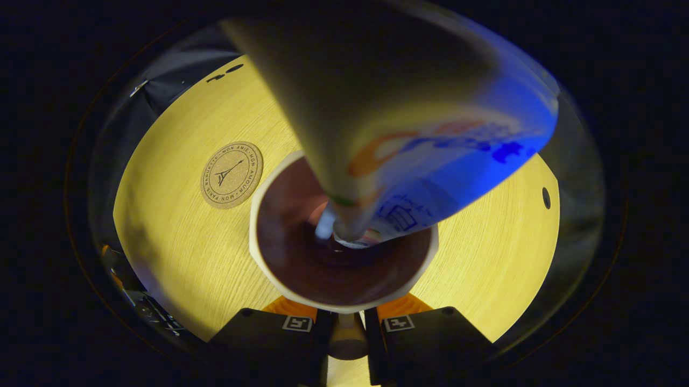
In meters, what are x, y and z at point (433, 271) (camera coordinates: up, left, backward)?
(-0.079, -0.085, -0.137)

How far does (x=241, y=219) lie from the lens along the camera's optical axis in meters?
0.149

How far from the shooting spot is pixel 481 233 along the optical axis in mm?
147

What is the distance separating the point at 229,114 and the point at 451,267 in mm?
375

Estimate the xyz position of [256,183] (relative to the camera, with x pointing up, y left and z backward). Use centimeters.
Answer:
(1.8, 9.1, -16.1)

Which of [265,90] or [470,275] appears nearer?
[470,275]

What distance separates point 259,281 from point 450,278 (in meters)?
0.189

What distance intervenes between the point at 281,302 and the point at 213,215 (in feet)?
0.444

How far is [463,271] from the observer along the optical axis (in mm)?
135

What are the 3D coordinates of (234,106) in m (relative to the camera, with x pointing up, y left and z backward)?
(0.173, 0.182, -0.200)

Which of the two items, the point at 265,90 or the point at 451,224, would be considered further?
the point at 265,90

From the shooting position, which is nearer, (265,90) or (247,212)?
(247,212)

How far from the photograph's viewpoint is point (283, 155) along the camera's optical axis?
17.1 centimetres

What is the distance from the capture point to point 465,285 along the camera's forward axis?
5.10 inches

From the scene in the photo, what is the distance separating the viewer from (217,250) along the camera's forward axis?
0.138 meters

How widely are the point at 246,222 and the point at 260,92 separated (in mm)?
239

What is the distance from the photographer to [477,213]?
0.154 metres

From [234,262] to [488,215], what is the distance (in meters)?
0.289

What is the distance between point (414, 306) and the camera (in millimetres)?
74

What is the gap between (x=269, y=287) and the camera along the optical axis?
0.131 meters

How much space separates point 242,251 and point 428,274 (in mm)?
182
